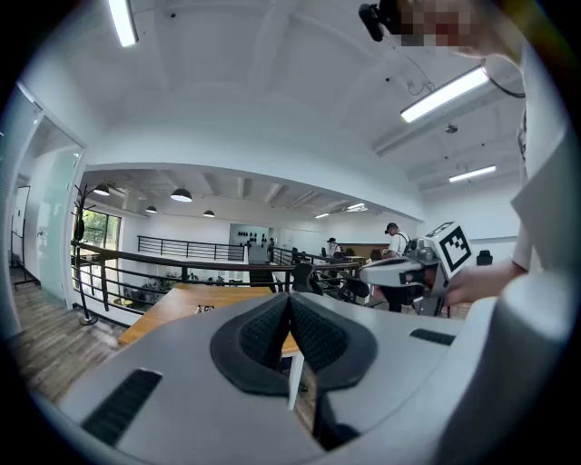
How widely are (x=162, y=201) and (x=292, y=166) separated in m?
6.004

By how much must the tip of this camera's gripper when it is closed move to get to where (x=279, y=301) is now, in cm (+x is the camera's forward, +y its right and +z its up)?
(-1.0, -1.6, -0.3)

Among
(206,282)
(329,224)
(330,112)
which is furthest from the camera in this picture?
(329,224)

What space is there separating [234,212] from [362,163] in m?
5.272

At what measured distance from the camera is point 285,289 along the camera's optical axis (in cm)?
169.0

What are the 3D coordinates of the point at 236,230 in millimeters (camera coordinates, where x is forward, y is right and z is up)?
(6536, -2636, -58)

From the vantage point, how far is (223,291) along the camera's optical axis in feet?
3.818

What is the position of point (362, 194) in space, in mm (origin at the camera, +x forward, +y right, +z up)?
(2316, 1348, 634)

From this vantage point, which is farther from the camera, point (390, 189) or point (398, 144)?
point (390, 189)

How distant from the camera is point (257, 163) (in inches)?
63.23

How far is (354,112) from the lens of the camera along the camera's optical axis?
178.0 cm

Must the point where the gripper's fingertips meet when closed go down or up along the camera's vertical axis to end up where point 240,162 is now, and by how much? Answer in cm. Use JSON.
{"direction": "up", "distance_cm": 87.2}

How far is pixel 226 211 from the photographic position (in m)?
5.747

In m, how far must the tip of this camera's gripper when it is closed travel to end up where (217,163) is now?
1.774

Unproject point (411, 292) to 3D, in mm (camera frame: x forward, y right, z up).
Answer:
(172, 205, -108)

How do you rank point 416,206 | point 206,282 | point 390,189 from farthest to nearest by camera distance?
point 416,206 → point 390,189 → point 206,282

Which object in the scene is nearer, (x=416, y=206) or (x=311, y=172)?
(x=311, y=172)

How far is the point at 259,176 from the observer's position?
167.9 cm

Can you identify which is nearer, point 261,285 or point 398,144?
point 261,285

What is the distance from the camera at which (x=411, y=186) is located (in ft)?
10.656

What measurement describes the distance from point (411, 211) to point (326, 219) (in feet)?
12.080

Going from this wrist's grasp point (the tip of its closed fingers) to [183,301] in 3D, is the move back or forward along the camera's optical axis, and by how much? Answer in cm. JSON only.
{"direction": "forward", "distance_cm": 71.8}

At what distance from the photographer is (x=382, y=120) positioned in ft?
5.929

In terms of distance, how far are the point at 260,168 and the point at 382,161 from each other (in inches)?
116.32

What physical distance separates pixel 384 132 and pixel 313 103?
155.0 centimetres

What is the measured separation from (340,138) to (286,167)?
141.0 centimetres

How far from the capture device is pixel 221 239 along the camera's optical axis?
5.977 metres
